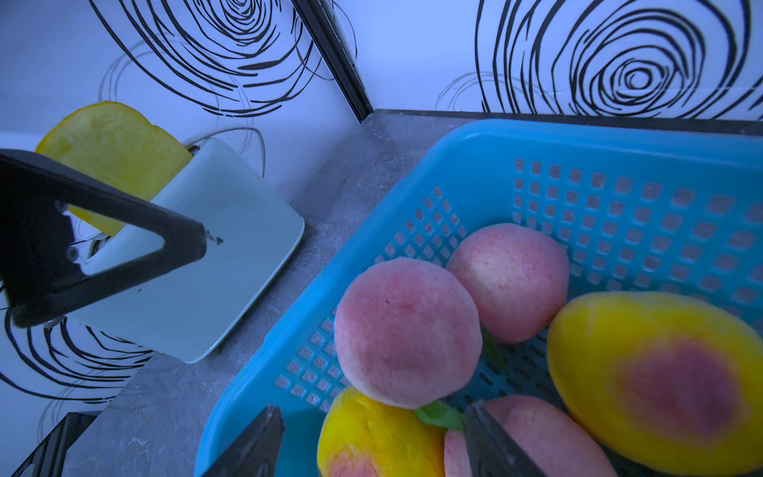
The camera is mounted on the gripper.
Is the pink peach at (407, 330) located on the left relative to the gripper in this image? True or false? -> False
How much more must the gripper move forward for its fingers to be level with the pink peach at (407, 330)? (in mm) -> Approximately 28 mm
